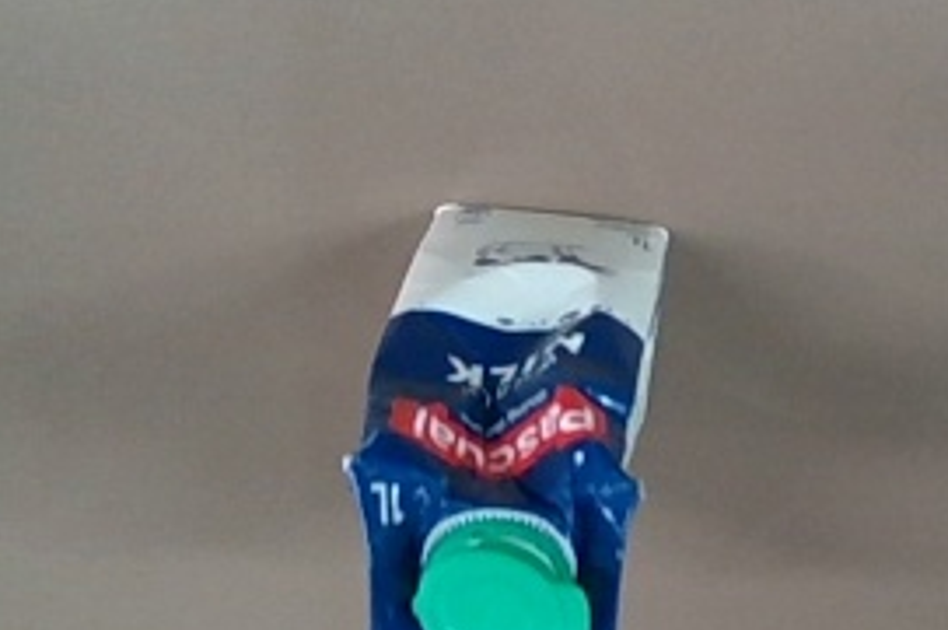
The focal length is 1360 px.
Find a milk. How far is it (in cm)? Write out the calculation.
Location: (508, 547)
Edge pixels: (359, 494), (627, 518)
Apparent span = sqrt((627 - 359)**2 + (518 - 494)**2) = 269 px
Physical span ~ 5.4 cm
Distance = focal length * physical span / apparent span = 1360 * 5.4 / 269 = 27.3 cm
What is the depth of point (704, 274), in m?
0.443
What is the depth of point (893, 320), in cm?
44.7
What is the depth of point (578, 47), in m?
0.415
